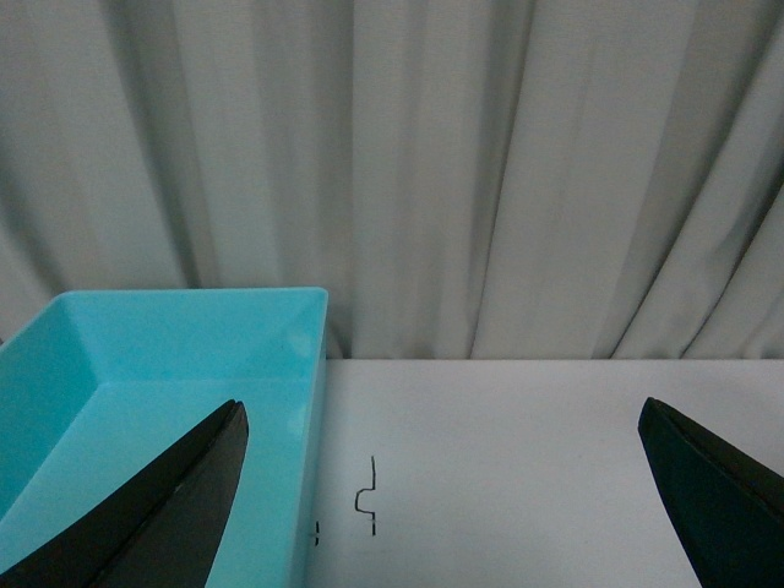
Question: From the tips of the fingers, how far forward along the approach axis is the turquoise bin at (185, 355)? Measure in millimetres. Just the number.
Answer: 300

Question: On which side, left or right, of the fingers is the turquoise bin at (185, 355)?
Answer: left

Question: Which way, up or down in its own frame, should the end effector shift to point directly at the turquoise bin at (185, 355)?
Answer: down

